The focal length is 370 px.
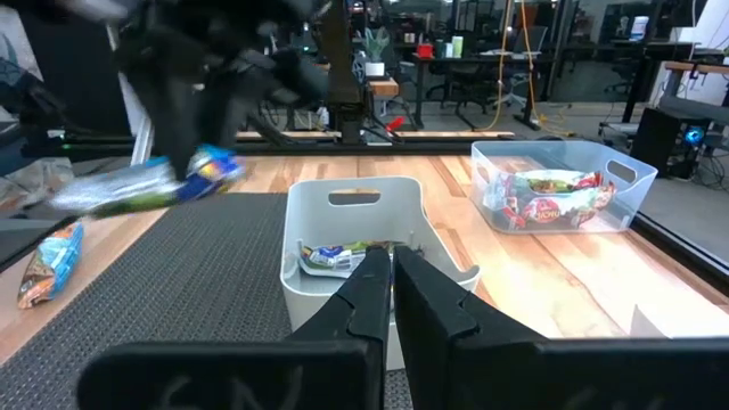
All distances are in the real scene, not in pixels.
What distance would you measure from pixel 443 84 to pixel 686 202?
7.131ft

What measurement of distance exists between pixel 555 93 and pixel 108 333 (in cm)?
431.7

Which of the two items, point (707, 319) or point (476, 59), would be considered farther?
point (476, 59)

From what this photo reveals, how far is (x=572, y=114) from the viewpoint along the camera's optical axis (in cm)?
394.7

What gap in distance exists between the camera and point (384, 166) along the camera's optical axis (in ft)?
2.262

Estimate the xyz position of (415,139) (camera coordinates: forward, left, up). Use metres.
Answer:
(0.803, -0.114, 0.140)

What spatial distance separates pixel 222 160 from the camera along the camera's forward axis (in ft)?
0.726

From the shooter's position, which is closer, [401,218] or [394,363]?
[394,363]

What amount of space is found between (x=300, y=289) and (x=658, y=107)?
3608 mm

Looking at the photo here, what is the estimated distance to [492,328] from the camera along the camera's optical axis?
0.062 metres

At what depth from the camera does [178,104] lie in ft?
0.684

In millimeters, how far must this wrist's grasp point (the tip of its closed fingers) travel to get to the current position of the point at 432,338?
39

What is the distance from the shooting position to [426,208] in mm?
526

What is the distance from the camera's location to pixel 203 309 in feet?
1.092

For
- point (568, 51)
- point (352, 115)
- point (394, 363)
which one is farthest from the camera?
point (568, 51)

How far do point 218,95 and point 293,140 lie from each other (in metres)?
0.554

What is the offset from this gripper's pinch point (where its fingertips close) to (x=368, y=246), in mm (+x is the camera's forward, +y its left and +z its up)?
(315, 4, -29)

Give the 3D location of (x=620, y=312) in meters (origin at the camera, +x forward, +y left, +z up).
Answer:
(0.333, -0.233, -0.098)

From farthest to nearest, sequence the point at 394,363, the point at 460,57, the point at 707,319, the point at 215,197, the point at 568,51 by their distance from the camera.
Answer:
the point at 568,51 → the point at 460,57 → the point at 215,197 → the point at 707,319 → the point at 394,363

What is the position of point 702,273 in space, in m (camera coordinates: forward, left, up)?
(0.381, -0.352, -0.072)

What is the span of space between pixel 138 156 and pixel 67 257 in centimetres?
34.1

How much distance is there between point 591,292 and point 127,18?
0.426m

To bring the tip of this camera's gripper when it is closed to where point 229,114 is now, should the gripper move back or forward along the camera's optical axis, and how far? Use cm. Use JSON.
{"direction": "forward", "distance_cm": 12.1}

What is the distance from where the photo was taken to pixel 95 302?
34.0 centimetres

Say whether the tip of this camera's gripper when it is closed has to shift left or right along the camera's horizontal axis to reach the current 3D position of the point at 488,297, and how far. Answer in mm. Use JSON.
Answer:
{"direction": "right", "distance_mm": 109}

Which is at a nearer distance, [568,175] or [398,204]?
[398,204]

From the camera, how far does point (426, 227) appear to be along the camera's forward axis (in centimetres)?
38.5
